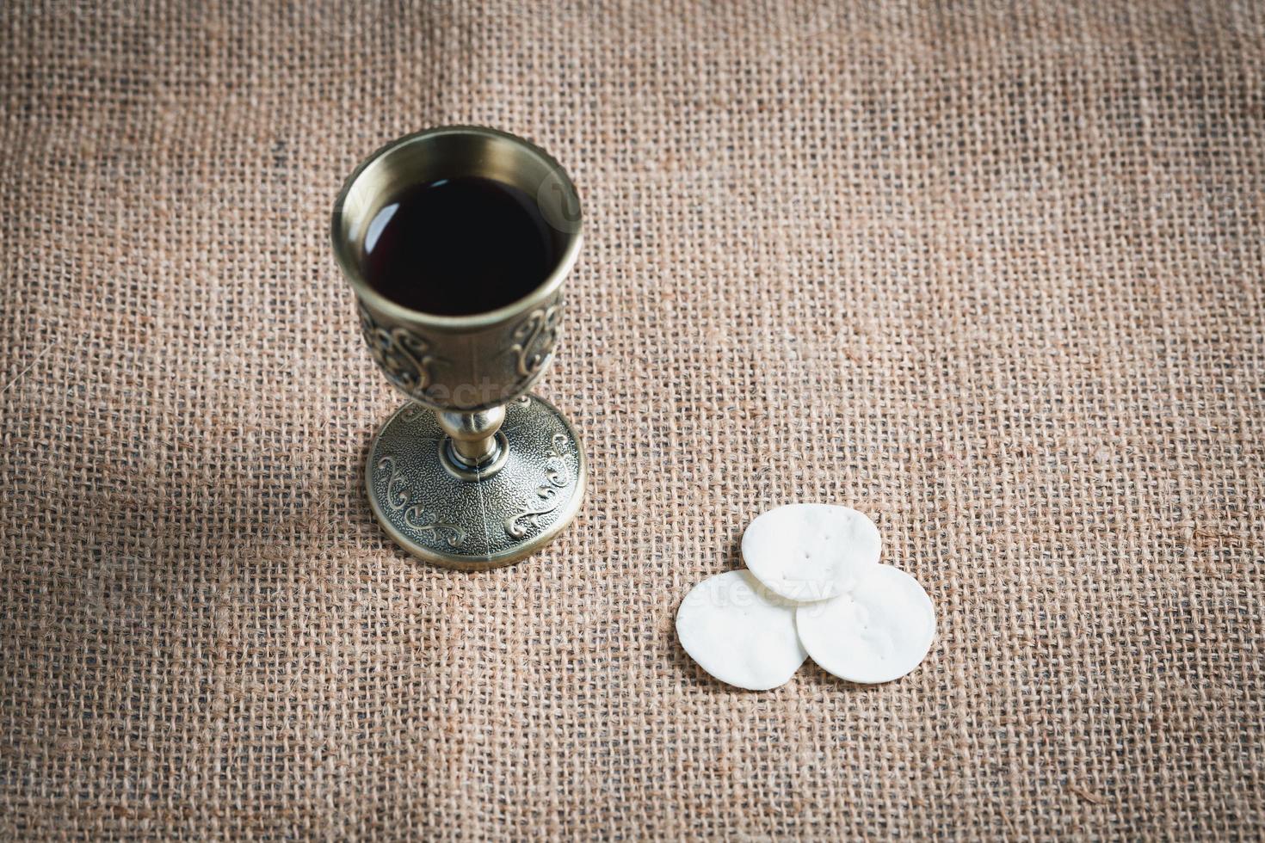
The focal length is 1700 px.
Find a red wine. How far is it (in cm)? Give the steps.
Location: (458, 247)
Opposite edges: (365, 255), (559, 239)
Apparent size = sqrt((559 - 365)^2 + (255 - 239)^2) = 195 px
Physical size ≈ 3.7 cm
Depth = focal length * physical size / apparent size = 1700 * 3.7 / 195 = 32.3 cm
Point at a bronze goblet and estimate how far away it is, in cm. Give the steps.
Location: (465, 366)
Opposite edges: (446, 126), (484, 566)
Apparent size = sqrt((484 - 446)^2 + (566 - 126)^2) = 442 px
Physical size ≈ 8.4 cm
Depth = focal length * physical size / apparent size = 1700 * 8.4 / 442 = 32.3 cm
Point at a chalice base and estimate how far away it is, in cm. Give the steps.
Location: (481, 501)
Opposite edges: (369, 495), (584, 478)
Apparent size = sqrt((584 - 369)^2 + (495 - 478)^2) = 216 px
Physical size ≈ 4.7 cm
Depth = focal length * physical size / apparent size = 1700 * 4.7 / 216 = 37.0 cm
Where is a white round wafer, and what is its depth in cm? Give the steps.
Location: (810, 550)
Opposite edges: (743, 554), (878, 544)
Apparent size = sqrt((878 - 743)^2 + (554 - 544)^2) = 135 px
Physical size ≈ 2.9 cm
Depth = focal length * physical size / apparent size = 1700 * 2.9 / 135 = 36.5 cm
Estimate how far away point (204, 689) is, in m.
0.36
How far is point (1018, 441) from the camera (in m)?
0.38
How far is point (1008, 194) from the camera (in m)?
0.41
